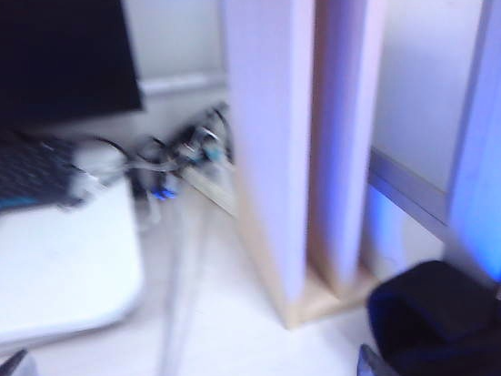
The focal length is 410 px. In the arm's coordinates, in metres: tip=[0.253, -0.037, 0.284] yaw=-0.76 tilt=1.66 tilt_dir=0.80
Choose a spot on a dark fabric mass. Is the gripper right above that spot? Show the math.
Dark fabric mass: pixel (445, 336)
Spot straight below the gripper: below the picture
Gap right in the picture ≈ 0.145 m
Gap up in the picture ≈ 0.161 m
Picture right, in the arm's axes = (cos(yaw), sin(yaw)) = (cos(-0.76), sin(-0.76)) = (0.725, -0.689)
Picture up, in the arm's axes = (-sin(yaw), cos(yaw)) = (0.689, 0.725)
Move = gap right × picture right + gap up × picture up = 0.145 × (0.725, -0.689) + 0.161 × (0.689, 0.725) = (0.216, 0.017) m
Target = tip + move = (0.253, -0.037) + (0.216, 0.017) = (0.469, -0.020) m
Distance to move = √(0.216² + 0.017²) = 0.217 m
Lined up (within 0.02 m)? 0.217 ≥ 0.02, so no
